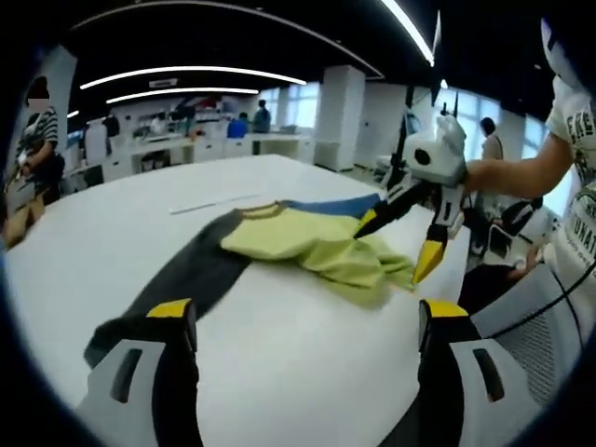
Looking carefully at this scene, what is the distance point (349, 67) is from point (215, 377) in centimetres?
474.2

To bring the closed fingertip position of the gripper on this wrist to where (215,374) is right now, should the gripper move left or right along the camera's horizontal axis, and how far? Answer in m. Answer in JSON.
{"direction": "left", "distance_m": 0.092}

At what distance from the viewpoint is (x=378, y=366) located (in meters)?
0.17

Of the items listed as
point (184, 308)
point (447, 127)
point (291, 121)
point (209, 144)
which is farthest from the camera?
point (291, 121)

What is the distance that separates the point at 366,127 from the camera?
433.6cm

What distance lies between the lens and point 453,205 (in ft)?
0.60

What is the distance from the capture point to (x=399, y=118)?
12.204ft

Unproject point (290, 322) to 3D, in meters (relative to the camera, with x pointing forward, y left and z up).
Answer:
(0.222, 0.020, -0.126)

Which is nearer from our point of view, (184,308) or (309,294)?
(184,308)

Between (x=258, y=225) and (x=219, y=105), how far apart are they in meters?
5.96

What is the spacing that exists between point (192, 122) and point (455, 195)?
6039 mm

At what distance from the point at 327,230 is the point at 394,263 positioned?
16.3cm

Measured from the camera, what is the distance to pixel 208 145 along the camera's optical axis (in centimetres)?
204.7

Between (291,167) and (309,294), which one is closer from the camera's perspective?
(309,294)

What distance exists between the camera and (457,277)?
1.003ft

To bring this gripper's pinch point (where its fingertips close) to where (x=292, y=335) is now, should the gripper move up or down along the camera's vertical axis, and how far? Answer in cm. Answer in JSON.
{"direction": "down", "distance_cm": 8.5}

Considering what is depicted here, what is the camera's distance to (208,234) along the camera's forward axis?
14.18 inches

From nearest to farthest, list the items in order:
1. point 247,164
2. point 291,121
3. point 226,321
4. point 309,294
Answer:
point 226,321
point 309,294
point 247,164
point 291,121

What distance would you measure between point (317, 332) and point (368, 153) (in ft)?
16.01

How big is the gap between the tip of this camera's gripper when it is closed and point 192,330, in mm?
73

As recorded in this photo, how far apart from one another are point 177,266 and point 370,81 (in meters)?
5.38

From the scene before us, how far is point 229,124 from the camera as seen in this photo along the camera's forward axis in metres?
2.24

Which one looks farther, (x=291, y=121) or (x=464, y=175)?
(x=291, y=121)

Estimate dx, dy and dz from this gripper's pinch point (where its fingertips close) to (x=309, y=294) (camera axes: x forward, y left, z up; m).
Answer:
(0.143, -0.008, -0.054)

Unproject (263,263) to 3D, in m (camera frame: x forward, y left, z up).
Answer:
(0.317, 0.071, -0.069)

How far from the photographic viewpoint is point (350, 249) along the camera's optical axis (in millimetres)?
287

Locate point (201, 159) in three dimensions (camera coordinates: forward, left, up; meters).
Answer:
(2.049, 1.248, 0.735)
